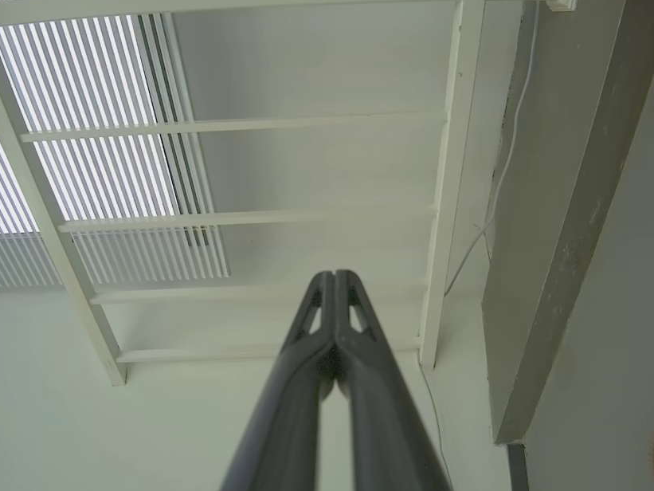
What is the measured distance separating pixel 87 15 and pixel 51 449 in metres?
1.091

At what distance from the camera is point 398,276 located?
3.832ft

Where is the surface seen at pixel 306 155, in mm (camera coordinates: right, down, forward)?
(-54, -236, 1016)

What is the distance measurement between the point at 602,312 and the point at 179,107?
0.914 meters

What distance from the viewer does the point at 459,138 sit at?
2.445 feet

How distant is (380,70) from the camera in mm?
913

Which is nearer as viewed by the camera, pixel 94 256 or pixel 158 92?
pixel 158 92

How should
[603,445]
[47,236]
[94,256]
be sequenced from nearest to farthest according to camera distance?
[603,445] → [47,236] → [94,256]

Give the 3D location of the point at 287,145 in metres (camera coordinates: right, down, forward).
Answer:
(-0.100, -0.258, 1.003)

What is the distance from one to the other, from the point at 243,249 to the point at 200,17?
582mm

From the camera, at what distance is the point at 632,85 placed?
0.574 meters

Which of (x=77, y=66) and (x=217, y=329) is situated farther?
(x=217, y=329)

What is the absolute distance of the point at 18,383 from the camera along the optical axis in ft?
3.604

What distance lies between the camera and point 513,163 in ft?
2.874

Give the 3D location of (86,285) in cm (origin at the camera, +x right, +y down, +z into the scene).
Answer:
(-59.4, 9.9, 94.3)

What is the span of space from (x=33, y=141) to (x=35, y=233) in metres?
0.502

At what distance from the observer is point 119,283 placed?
108.5 centimetres

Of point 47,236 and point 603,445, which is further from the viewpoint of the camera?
point 47,236

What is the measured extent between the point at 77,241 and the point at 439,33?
1.018 metres

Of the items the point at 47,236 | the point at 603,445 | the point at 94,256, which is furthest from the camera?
the point at 94,256

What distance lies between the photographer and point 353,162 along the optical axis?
1030 mm

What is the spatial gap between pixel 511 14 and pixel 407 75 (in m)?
0.244

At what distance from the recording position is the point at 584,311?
758 mm
